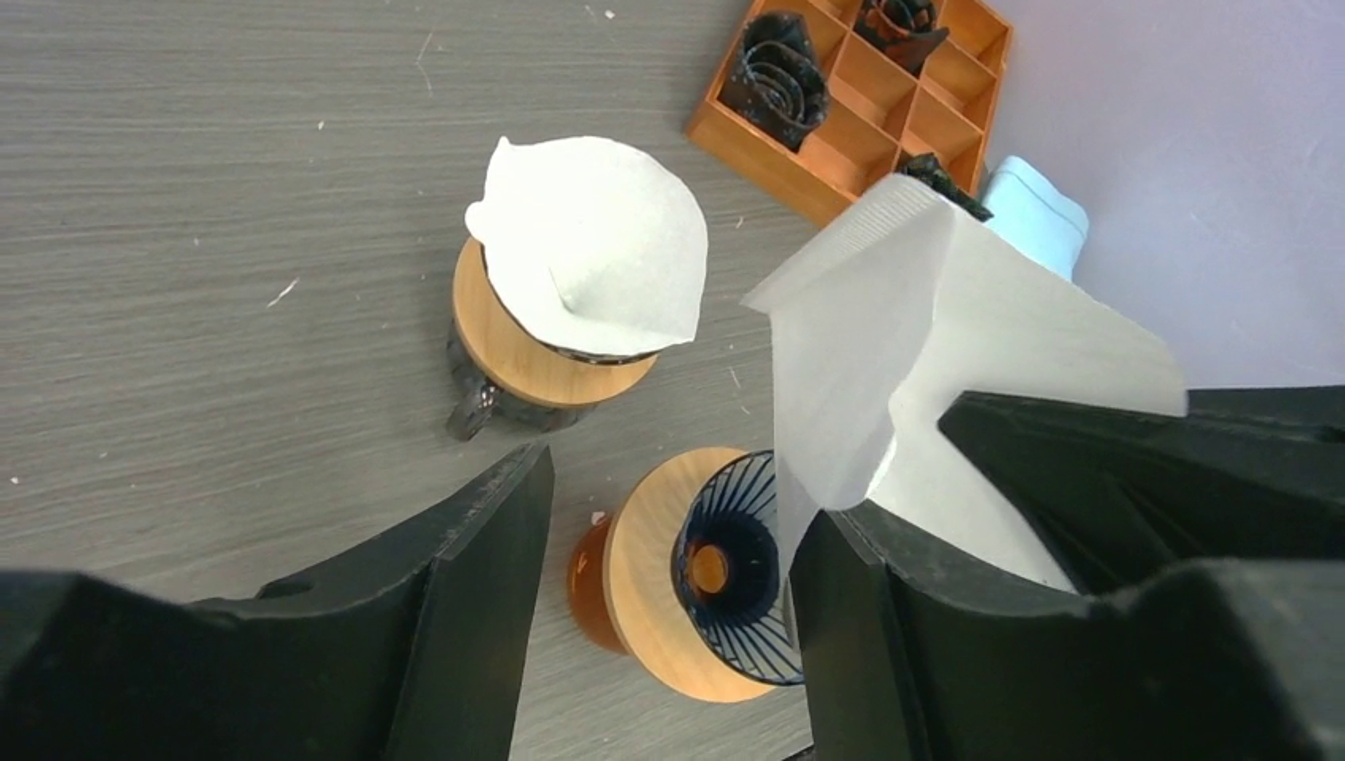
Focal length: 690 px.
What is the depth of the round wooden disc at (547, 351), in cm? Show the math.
True span ≈ 10.1 cm
Edge pixels: (452, 289), (615, 396)
Span in pixels = √((615 − 452)² + (396 − 289)²) = 195 px
Depth = focal length × true span / span in pixels = 690 × 10.1 / 195 = 35.7 cm
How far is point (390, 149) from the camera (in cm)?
47.0
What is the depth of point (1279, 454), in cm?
11.9
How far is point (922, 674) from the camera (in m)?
0.07
